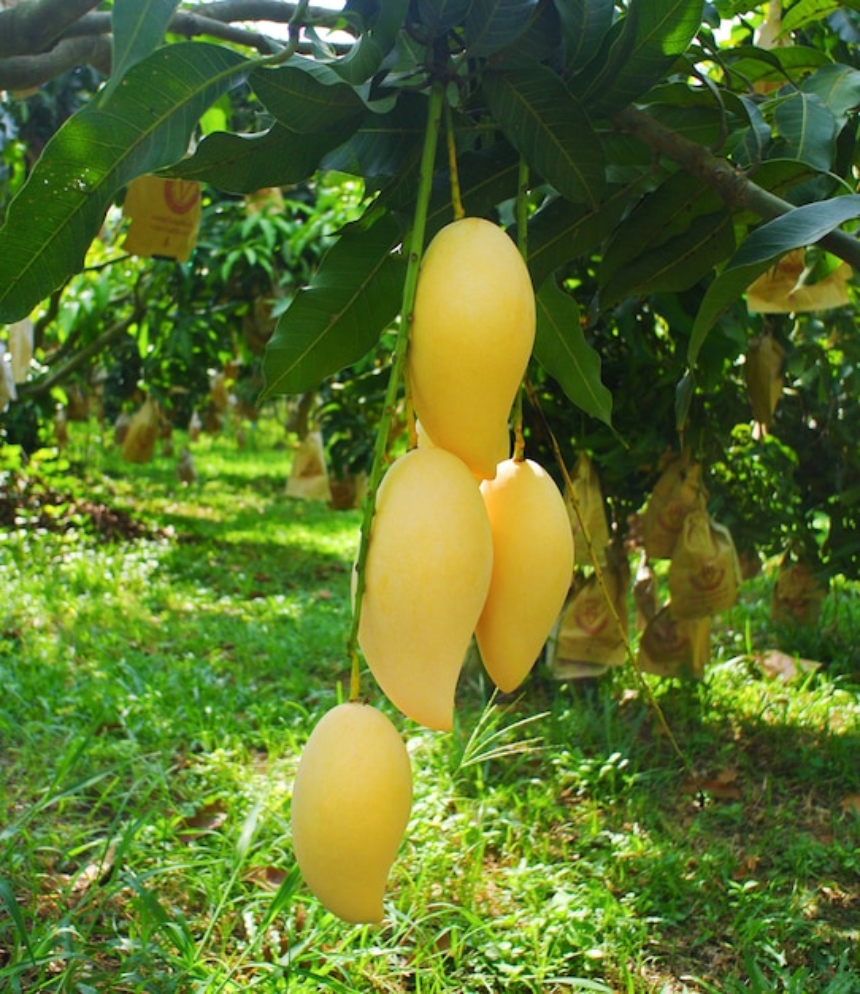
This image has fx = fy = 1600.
the fruit stem at pixel (395, 370) grip opening - 0.7 cm
longest side of the cluster of mango at pixel (440, 561) - 34.4 cm
est. length of the fruit stem at pixel (395, 370) - 31.1 cm
the yellow mango at pixel (426, 581) estimated length - 13.2 cm
